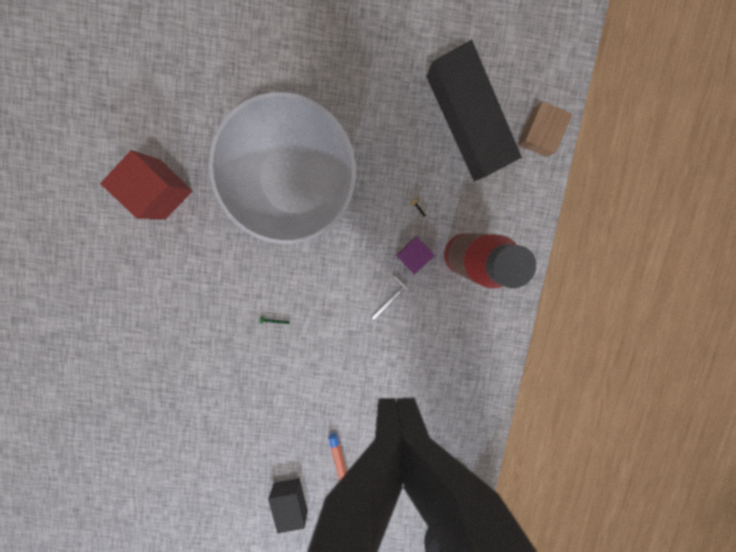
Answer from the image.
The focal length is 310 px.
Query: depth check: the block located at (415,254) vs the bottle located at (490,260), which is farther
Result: The block
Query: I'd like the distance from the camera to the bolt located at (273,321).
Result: 31.5 cm
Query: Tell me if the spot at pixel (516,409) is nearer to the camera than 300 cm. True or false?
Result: True
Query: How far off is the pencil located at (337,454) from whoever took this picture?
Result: 33.5 cm
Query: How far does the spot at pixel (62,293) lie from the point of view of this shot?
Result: 31.1 cm
